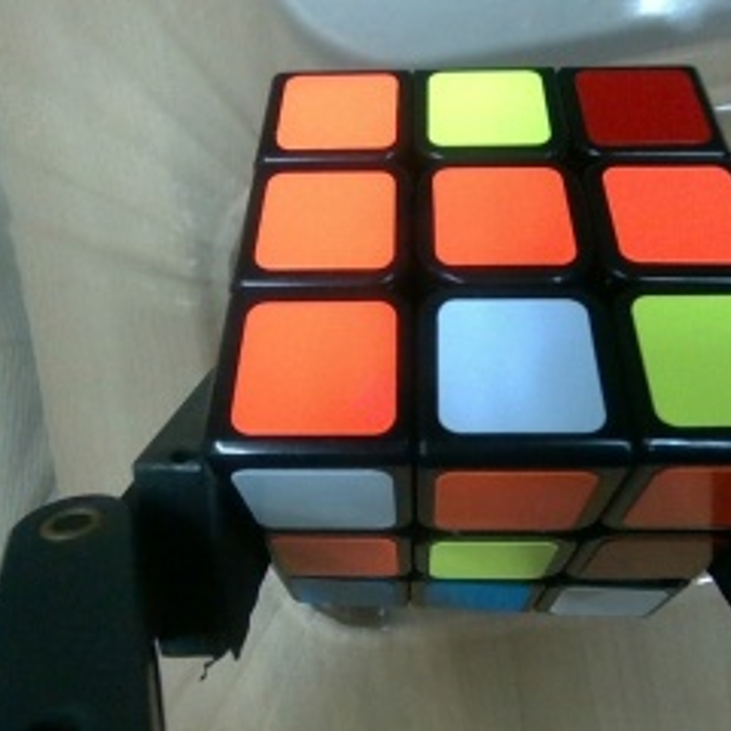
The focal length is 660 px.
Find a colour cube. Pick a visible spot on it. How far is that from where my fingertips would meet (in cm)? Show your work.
Where the fingertips would meet: at (462, 403), depth ≈ 11.2 cm
Colour cube: at (522, 400), depth ≈ 6.8 cm
Forward = object depth - fingertip depth = 6.8 - 11.2 = -4.4 cm
Right of the fingertips ≈ 0.3 cm
Down from the fingertips ≈ -0.3 cm
Distance = sqrt(forward^2 + right^2 + down^2) = sqrt((-4.4)^2 + 0.3^2 + (-0.3)^2) = 4.4 cm
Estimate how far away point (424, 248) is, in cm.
7.8
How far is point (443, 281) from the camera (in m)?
0.076
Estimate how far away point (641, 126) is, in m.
0.088
